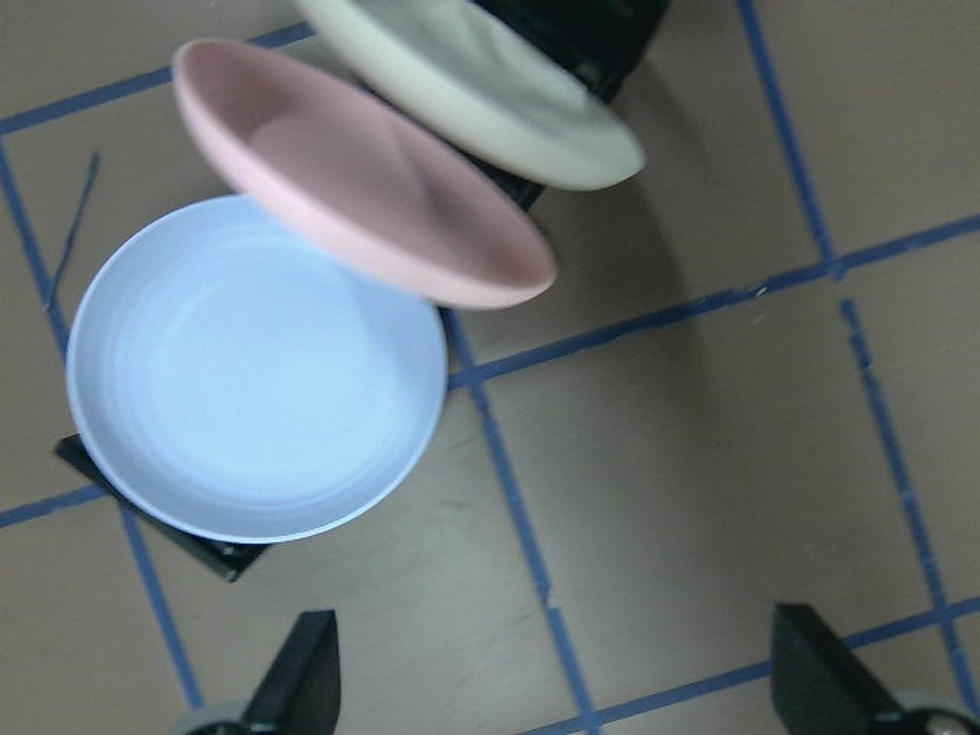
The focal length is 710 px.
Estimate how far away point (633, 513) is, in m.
0.447
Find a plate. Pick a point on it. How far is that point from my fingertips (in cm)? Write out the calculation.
Where the fingertips would meet: pixel (548, 624), depth ≈ 16.0 cm
Plate: pixel (256, 386), depth ≈ 43.0 cm
Forward = object depth − fingertip depth = 43.0 − 16.0 = 27.0 cm
Right of the fingertips ≈ -15.8 cm
Down from the fingertips ≈ -4.6 cm
Distance = √(forward² + right² + down²) = √(27.0² + (-15.8)² + (-4.6)²) = 31.6 cm
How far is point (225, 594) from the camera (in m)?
0.449
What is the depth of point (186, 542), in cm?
42.6
